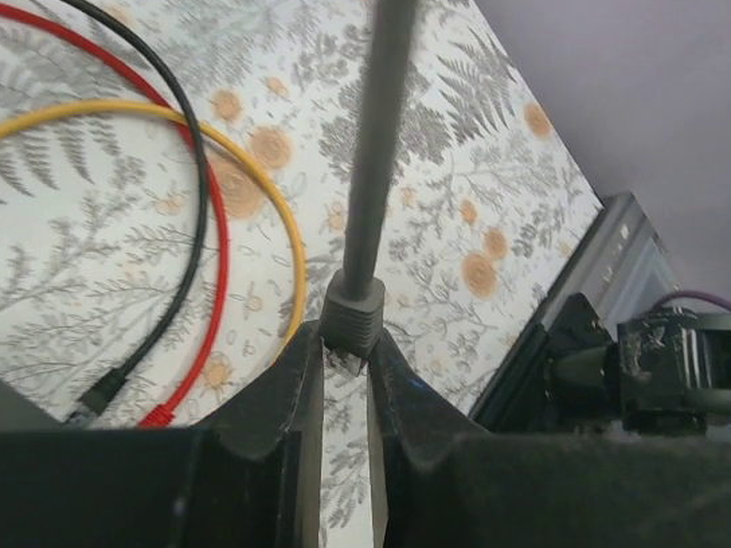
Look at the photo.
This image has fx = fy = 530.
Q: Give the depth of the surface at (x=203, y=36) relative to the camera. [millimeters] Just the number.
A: 346
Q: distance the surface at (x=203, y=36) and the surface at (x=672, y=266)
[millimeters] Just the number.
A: 594
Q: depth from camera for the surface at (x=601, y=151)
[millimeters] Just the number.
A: 615
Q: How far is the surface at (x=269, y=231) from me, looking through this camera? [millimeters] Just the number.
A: 339
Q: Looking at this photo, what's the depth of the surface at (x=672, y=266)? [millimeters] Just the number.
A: 653
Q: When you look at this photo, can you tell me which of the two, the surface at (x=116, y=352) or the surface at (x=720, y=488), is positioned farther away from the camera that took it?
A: surface at (x=116, y=352)
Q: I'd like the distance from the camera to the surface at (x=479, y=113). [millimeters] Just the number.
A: 505
